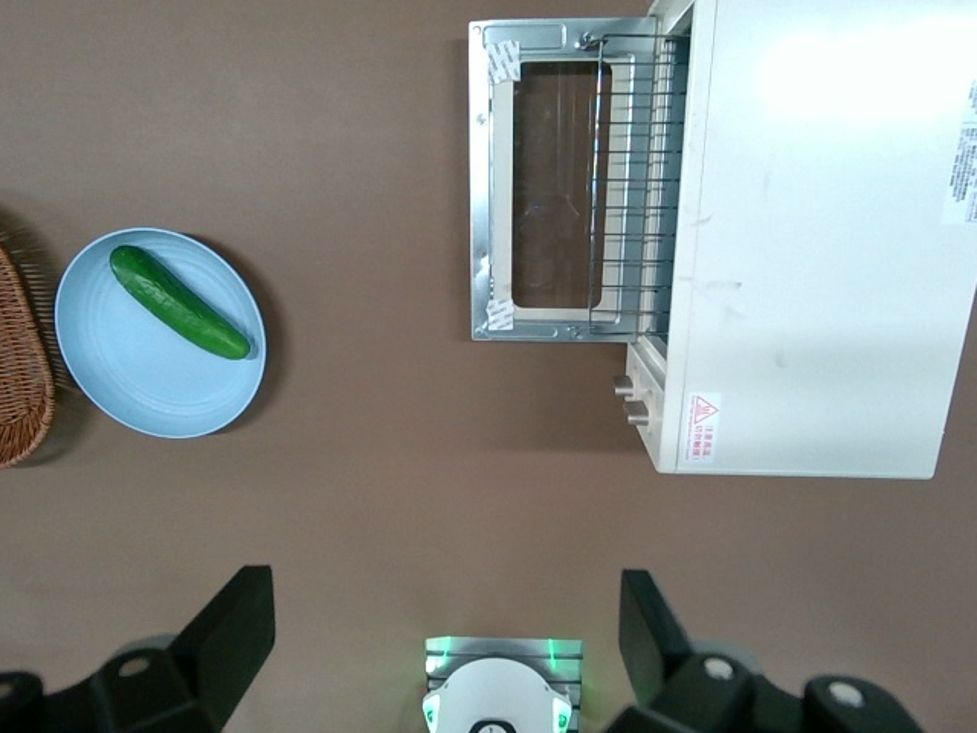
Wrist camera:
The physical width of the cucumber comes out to 1.7in.
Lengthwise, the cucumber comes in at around 6.4in.
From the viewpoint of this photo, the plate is 24.9in away.
